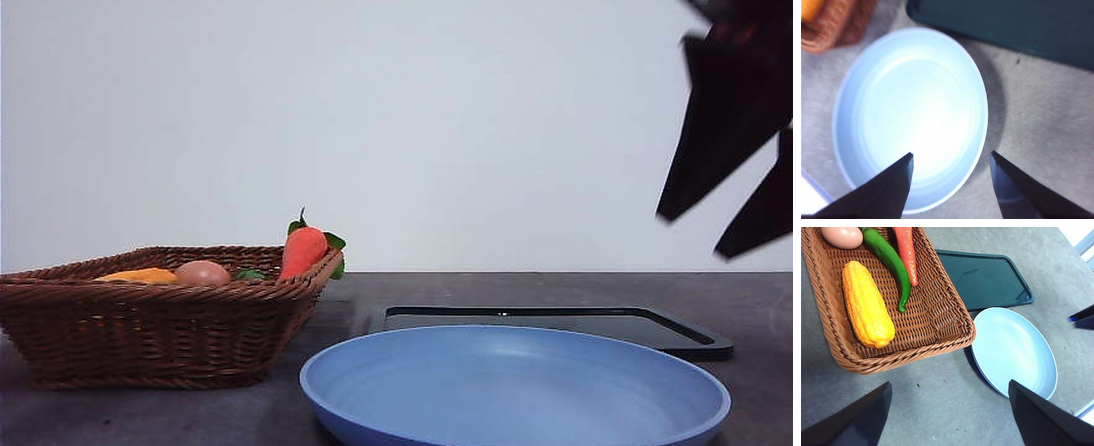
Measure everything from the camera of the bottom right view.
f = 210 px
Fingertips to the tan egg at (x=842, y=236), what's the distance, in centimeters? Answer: approximately 32 cm
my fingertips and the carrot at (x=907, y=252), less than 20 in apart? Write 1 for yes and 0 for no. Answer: 1
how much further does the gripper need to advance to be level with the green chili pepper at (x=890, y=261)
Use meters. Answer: approximately 0.27 m
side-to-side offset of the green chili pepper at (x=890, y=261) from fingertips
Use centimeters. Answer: 10 cm left
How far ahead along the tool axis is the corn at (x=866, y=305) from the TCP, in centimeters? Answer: approximately 16 cm
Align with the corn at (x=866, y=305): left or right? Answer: left
